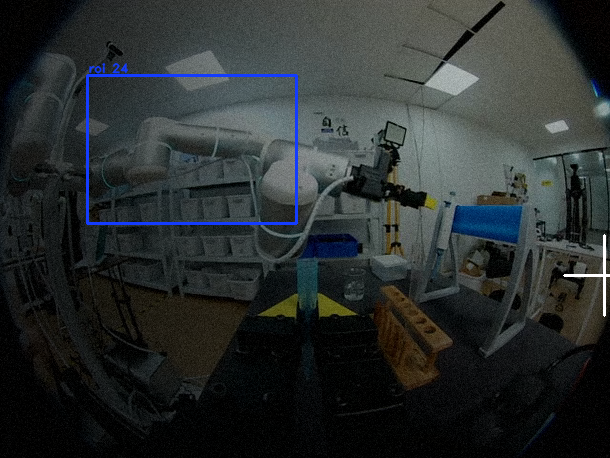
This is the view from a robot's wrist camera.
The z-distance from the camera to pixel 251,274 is 2.2 m.
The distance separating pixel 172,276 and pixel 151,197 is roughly 1.3 m.
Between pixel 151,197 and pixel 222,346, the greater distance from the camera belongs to pixel 151,197.
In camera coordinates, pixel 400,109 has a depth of 2.4 m.
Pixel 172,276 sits 2.2 m from the camera.
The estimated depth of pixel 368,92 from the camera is 2.3 m.
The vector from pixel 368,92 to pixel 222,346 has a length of 3.3 m.
